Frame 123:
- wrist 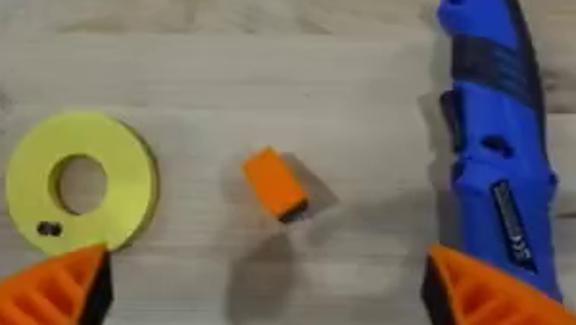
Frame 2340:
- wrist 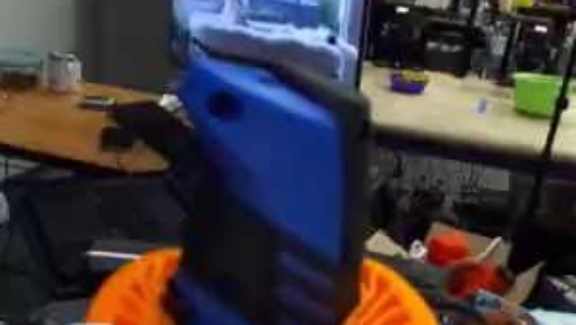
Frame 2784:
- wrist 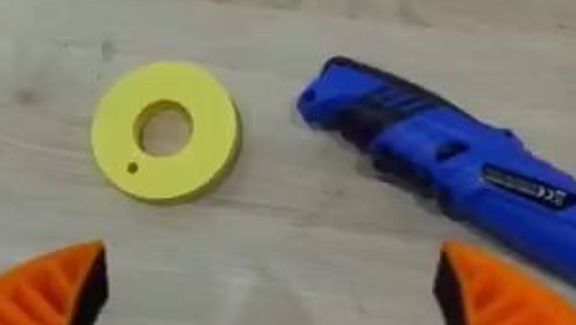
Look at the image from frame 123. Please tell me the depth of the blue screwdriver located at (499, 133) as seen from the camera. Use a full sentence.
From the lens, the blue screwdriver located at (499, 133) is about 387 mm away.
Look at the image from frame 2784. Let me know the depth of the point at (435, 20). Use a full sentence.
The distance between the camera and the point at (435, 20) comes out to 459 mm.
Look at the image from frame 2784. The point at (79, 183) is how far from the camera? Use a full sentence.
The z-distance from the camera to the point at (79, 183) is 434 mm.
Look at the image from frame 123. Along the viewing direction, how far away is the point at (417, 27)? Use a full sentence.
The distance between the camera and the point at (417, 27) comes out to 437 mm.
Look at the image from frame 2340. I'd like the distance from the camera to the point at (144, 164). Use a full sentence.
The point at (144, 164) sits 1477 mm from the camera.
